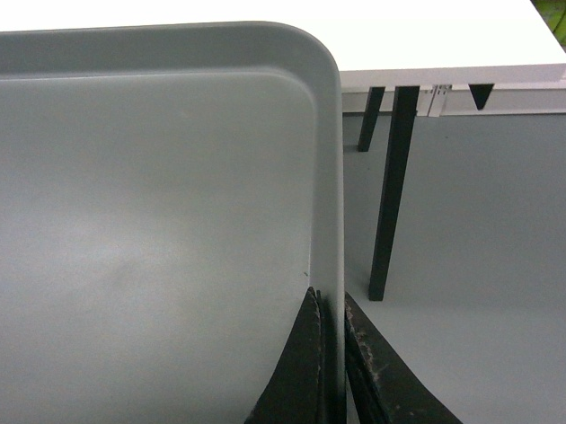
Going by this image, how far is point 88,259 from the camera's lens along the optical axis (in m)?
0.114

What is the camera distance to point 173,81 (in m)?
0.154

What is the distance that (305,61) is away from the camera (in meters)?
0.139

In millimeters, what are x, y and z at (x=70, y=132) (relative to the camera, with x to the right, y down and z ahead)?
(-83, -31, 143)

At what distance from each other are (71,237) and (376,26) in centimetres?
40.7

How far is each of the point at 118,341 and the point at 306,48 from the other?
118mm

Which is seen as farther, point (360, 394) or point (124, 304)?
point (124, 304)

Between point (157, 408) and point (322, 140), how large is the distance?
0.096 m

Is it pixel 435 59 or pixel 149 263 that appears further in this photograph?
pixel 435 59

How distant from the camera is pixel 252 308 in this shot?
4.08 inches

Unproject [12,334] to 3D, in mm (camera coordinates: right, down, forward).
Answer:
(-79, 36, 105)

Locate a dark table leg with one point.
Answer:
[392,195]

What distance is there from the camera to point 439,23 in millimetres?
406

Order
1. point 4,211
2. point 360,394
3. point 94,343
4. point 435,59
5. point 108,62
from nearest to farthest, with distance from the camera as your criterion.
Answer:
point 360,394 → point 94,343 → point 4,211 → point 108,62 → point 435,59

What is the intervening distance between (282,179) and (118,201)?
0.057 meters

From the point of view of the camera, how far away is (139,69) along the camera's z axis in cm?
15.6

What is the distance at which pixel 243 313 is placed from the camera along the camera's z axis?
0.338 feet

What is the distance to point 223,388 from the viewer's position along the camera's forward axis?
0.094m
